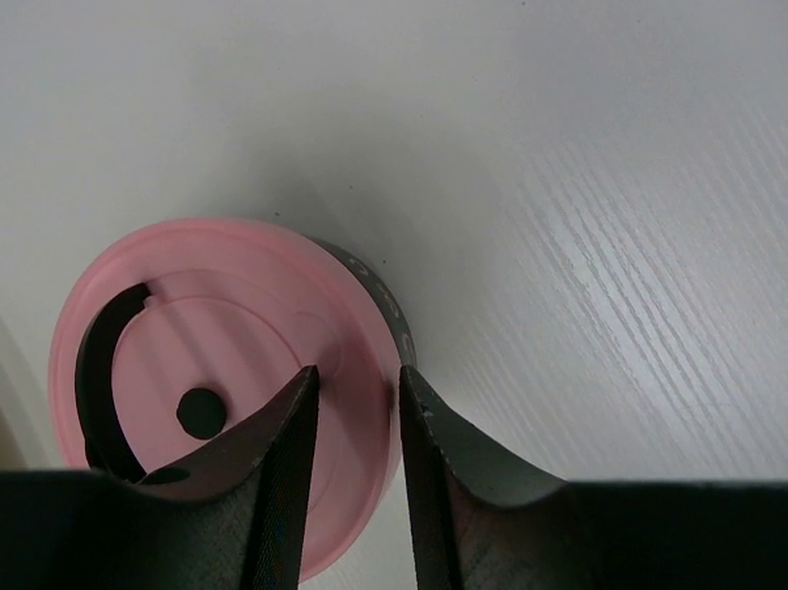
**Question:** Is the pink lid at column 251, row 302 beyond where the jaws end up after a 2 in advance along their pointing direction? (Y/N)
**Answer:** N

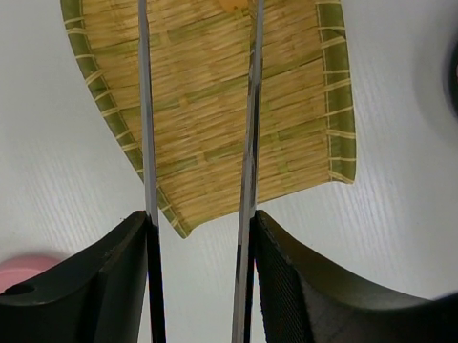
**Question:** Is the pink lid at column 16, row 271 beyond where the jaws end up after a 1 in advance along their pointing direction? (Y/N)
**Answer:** Y

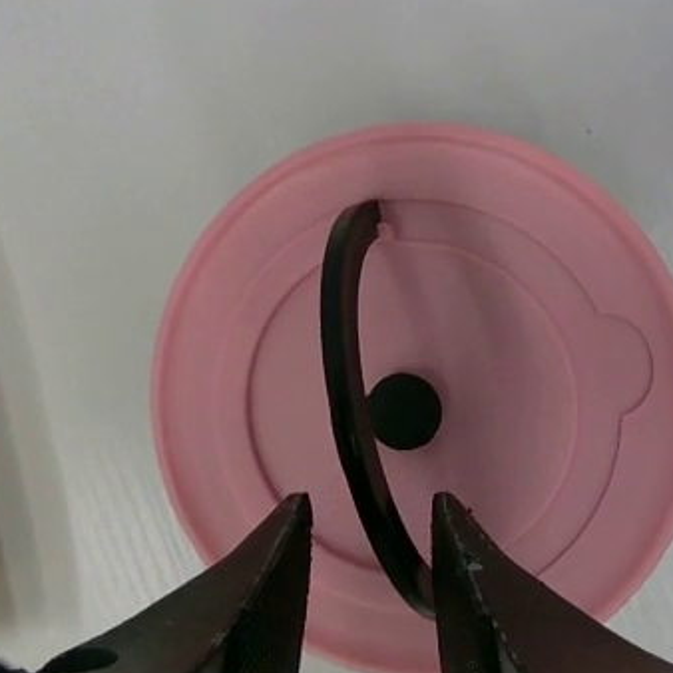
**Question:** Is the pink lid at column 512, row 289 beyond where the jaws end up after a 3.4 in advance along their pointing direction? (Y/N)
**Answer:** N

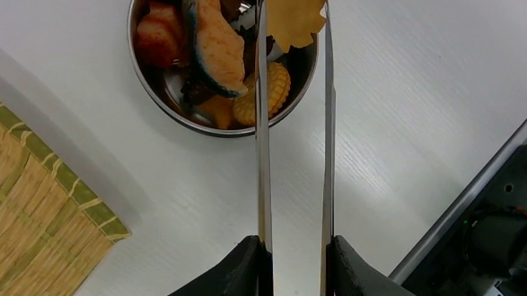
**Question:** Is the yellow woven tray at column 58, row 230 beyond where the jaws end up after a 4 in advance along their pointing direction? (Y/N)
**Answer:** N

